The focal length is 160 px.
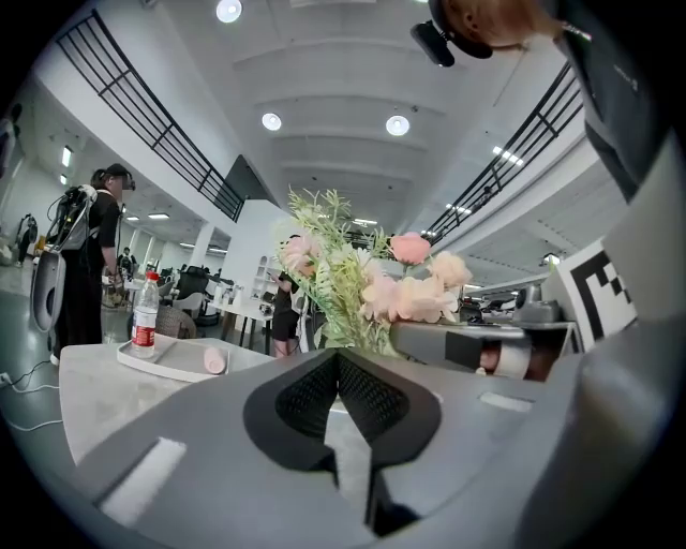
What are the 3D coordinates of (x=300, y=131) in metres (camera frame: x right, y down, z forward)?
(-1.275, -4.588, 4.236)

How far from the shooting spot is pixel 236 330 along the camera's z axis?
3210 millimetres

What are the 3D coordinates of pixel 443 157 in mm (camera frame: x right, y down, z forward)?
(3126, -3452, 3780)

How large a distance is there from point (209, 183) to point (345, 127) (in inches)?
167.20

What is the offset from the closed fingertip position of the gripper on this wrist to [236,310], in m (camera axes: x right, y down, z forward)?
(-1.039, 0.340, 1.321)

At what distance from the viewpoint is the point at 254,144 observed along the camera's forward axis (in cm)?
413.5

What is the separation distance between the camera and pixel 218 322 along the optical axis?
297.5cm

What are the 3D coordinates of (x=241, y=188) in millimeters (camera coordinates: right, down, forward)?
(-3154, -2680, 4407)

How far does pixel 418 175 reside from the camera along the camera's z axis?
17.198ft

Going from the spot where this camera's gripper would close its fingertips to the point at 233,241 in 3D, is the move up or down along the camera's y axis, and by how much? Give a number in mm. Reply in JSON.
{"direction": "up", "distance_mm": 880}

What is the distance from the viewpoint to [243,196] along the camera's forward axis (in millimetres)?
4604

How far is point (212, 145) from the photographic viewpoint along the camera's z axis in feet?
9.47

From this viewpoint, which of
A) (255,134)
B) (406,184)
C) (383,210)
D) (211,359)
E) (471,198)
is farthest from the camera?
(383,210)

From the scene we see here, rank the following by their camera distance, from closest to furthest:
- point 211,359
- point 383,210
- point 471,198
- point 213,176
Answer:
point 211,359, point 471,198, point 213,176, point 383,210

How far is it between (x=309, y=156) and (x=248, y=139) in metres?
2.23

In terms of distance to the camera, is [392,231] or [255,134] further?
[392,231]

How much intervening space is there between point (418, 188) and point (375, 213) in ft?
8.95

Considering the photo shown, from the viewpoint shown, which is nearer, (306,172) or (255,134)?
(255,134)

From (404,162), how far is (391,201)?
6.808 ft

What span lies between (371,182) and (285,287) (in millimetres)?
6292

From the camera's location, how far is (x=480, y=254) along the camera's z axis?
3141 millimetres

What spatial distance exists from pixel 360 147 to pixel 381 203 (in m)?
2.93

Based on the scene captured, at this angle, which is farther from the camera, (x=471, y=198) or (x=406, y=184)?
(x=406, y=184)

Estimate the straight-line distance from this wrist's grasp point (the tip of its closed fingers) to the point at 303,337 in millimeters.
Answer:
1423

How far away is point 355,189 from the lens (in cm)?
662.0

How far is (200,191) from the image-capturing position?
3023 mm

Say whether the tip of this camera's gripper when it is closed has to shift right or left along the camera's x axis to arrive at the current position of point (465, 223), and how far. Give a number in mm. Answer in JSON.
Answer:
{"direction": "right", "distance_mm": 2330}
